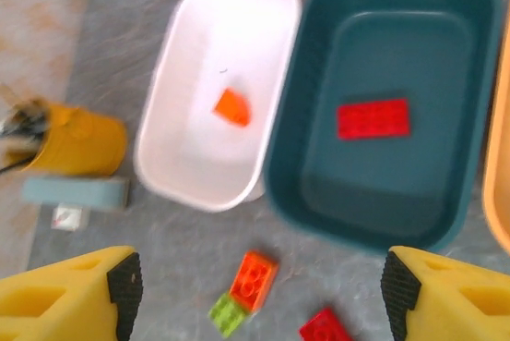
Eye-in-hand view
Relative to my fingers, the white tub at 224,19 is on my left.
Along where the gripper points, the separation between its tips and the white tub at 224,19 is 15 in.
